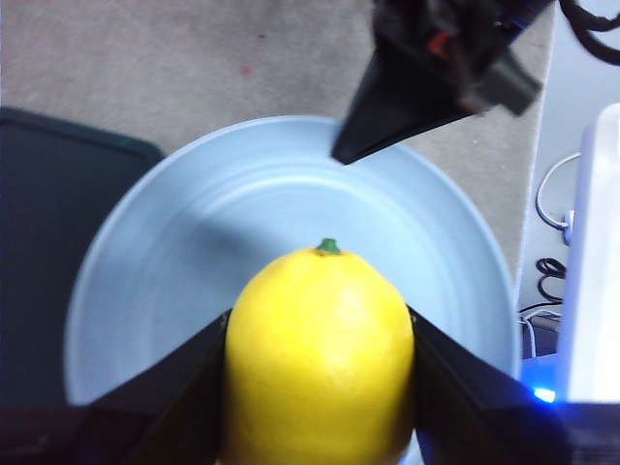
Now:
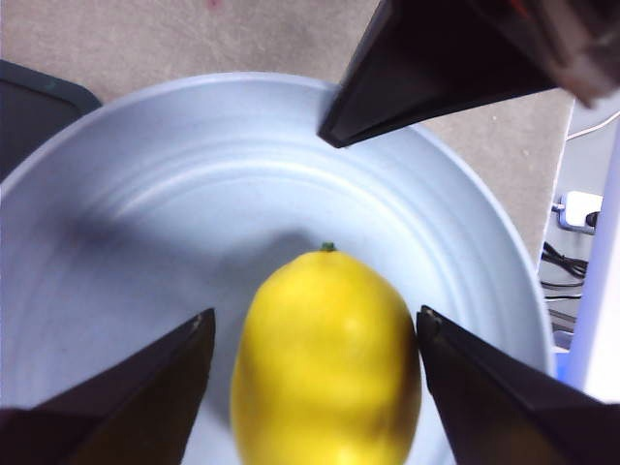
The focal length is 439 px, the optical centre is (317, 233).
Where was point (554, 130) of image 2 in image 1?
[524, 147]
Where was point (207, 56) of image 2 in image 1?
[243, 112]
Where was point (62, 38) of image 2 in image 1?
[130, 106]
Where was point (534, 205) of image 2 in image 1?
[512, 209]
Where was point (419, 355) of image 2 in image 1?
moved
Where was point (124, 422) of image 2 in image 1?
on the gripper
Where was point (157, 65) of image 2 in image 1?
[205, 121]
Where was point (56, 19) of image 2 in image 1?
[125, 92]
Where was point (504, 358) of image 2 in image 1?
on the gripper
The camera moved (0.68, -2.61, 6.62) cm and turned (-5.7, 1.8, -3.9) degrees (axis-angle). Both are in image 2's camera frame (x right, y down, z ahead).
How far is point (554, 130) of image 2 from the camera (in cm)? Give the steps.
In image 1: (524, 147)
Lens distortion: small
Corrected for the turn = (524, 147) rotated by (5.7, -1.8, 3.9) degrees = (519, 116)
Shift in x = 519 - 554 = -35 px
Pixels from centre = 519 - 317 = 202 px
Depth = (focal length · move right - pixels from centre · move ahead) / shift = (439 · 0.68 - 202 · 6.62) / (-35) = (298.52 - 1337.24) / (-35) = -1038.72 / (-35) = 29.7 cm
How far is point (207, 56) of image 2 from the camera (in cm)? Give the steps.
In image 1: (243, 112)
Lens distortion: small
Corrected for the turn = (243, 112) rotated by (5.7, -1.8, 3.9) degrees = (236, 57)
Shift in x = 236 - 207 = 29 px
Pixels from centre = 236 - 317 = -81 px
Depth = (focal length · move right - pixels from centre · move ahead) / shift = (439 · 0.68 - (-81) · 6.62) / 29 = (298.52 - (-536.22)) / 29 = 834.74 / 29 = 28.8 cm
